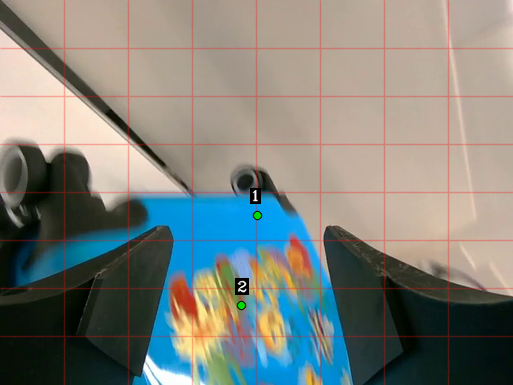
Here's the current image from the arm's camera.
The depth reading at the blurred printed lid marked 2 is 29.9 centimeters.
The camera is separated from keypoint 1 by 40.0 centimeters.
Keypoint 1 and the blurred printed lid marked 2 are 13.0 centimeters apart.
